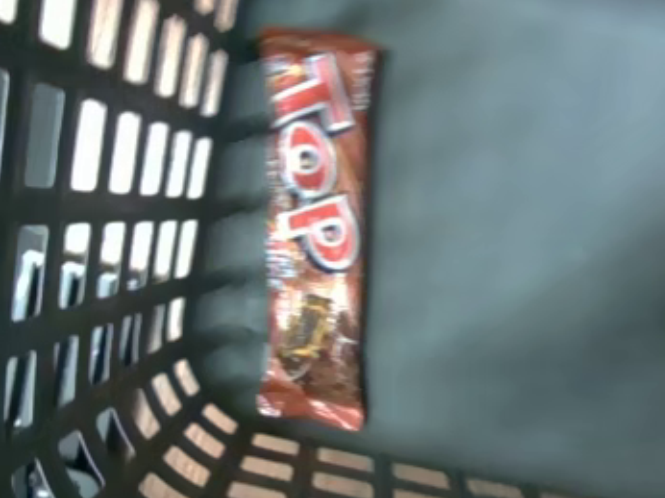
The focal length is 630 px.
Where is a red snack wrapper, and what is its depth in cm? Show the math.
Location: (321, 64)
Opposite edges: (304, 416), (320, 33)
Size in pixels = sqrt((320 - 304)**2 + (416 - 33)**2) = 383 px
Actual size ~ 17.0 cm
Depth = focal length * actual size / size in pixels = 630 * 17.0 / 383 = 28.0 cm
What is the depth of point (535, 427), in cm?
30.7
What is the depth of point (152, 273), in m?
0.243
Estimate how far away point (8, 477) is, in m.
0.178
